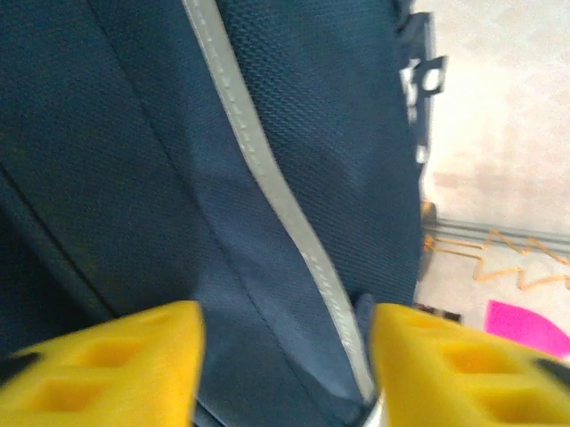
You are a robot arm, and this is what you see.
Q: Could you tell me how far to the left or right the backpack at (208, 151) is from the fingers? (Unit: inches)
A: 0.8 in left, more or less.
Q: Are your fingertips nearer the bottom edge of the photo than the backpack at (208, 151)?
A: Yes.
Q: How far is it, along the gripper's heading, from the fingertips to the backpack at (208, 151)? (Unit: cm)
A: Looks like 1.7 cm.
